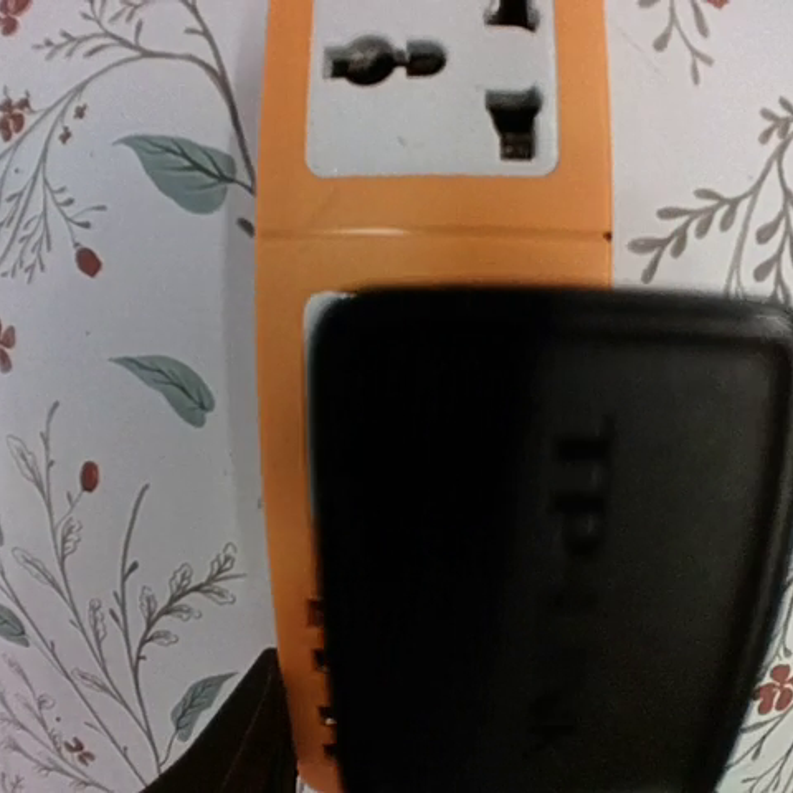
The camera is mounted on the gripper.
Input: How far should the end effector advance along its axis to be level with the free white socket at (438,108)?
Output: 1.9 centimeters
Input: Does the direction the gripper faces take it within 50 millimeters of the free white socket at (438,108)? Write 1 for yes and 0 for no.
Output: 0
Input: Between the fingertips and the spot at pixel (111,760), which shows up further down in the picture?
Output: the spot at pixel (111,760)
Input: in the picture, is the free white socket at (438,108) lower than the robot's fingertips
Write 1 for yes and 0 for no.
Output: 0
